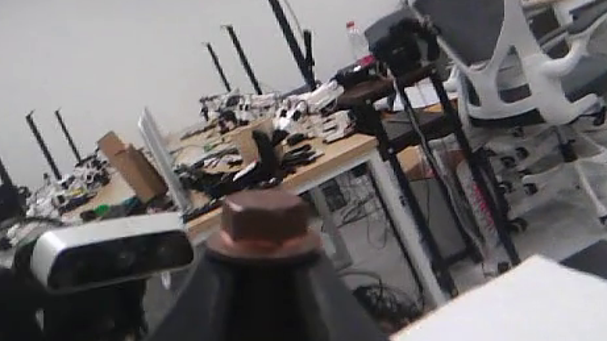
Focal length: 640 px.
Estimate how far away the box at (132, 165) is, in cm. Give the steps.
True span ≈ 28.6 cm
Endpoints: (106, 133), (158, 197)
Apparent span = sqrt((158 - 106)^2 + (197 - 133)^2) = 82 px
Distance = focal length * true span / apparent span = 640 * 28.6 / 82 = 223.2 cm
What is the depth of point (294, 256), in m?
0.11
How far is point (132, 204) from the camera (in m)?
2.26
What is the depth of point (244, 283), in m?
0.11
